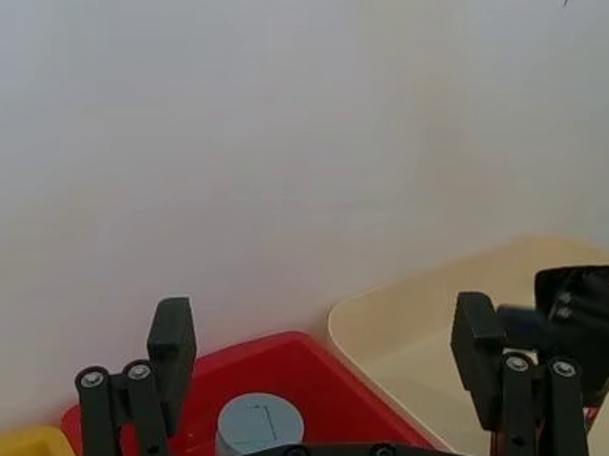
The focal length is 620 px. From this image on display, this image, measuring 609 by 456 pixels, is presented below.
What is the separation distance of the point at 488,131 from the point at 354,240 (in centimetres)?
15.2

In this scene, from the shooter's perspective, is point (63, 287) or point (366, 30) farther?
point (366, 30)

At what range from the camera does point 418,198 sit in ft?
1.63

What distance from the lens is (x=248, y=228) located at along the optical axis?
0.40 metres

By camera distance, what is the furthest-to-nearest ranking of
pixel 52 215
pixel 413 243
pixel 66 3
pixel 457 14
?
1. pixel 413 243
2. pixel 457 14
3. pixel 52 215
4. pixel 66 3

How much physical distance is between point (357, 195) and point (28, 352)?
24.2cm

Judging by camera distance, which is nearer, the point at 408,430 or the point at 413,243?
the point at 408,430

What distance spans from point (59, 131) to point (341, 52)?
6.98 inches

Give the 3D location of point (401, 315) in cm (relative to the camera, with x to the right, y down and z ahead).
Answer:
(8.4, 7.6, 53.2)

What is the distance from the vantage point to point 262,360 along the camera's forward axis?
431 millimetres

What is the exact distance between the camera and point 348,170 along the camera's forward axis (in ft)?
1.43

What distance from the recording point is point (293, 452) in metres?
0.11

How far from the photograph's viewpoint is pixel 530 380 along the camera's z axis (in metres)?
0.14

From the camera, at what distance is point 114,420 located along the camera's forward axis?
13.8cm

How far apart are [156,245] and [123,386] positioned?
228 millimetres

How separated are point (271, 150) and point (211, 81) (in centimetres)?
6.3

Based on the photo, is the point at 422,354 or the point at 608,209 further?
the point at 608,209

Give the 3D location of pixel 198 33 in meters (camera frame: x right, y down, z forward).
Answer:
(-0.055, -0.102, 0.327)

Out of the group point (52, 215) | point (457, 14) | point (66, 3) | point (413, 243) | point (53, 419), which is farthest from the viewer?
point (413, 243)

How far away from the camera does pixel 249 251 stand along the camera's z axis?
412 mm

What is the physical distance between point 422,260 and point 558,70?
0.20 meters

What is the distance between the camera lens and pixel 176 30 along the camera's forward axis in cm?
32.0

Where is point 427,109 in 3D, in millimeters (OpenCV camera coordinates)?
(91, -87, 458)
